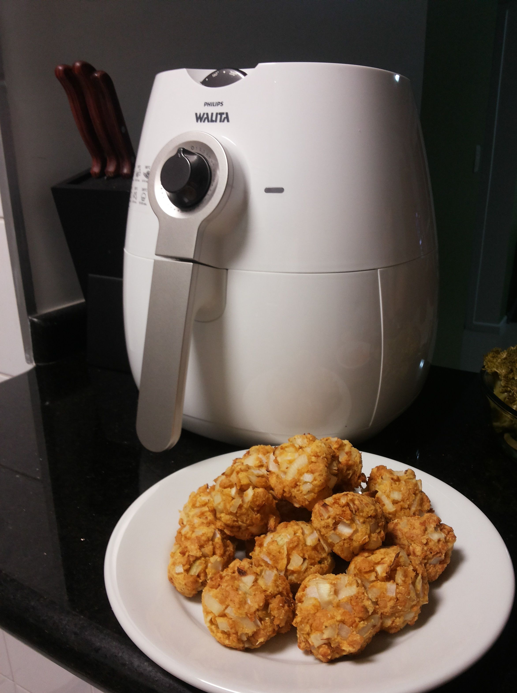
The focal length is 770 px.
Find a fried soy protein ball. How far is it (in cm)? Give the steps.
Pixel: (197, 545)
Edge pixels: (190, 595), (206, 484)
Span in the image = √((206 − 190)² + (595 − 484)²) = 112 px
Actual span ≈ 6.6 cm
Distance = focal length × actual span ÷ span in the image = 770 × 6.6 ÷ 112 = 45.4 cm
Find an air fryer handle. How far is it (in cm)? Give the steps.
Pixel: (165, 353)
Edge pixels: (156, 451), (177, 260)
Span in the image = √((177 − 156)² + (451 − 260)²) = 192 px
Actual span ≈ 13.5 cm
Distance = focal length × actual span ÷ span in the image = 770 × 13.5 ÷ 192 = 54.1 cm
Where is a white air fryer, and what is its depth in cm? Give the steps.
Pixel: (279, 254)
Edge pixels: (260, 440), (298, 63)
Span in the image = √((298 − 260)² + (440 − 63)²) = 379 px
Actual span ≈ 26.5 cm
Distance = focal length × actual span ÷ span in the image = 770 × 26.5 ÷ 379 = 53.8 cm
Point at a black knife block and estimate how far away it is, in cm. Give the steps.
Pixel: (98, 258)
Edge pixels: (87, 171), (111, 368)
Span in the image = √((111 − 87)² + (368 − 171)²) = 198 px
Actual span ≈ 19.7 cm
Distance = focal length × actual span ÷ span in the image = 770 × 19.7 ÷ 198 = 76.6 cm
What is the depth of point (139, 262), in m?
0.58
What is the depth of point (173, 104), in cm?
55.3
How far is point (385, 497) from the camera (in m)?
0.49
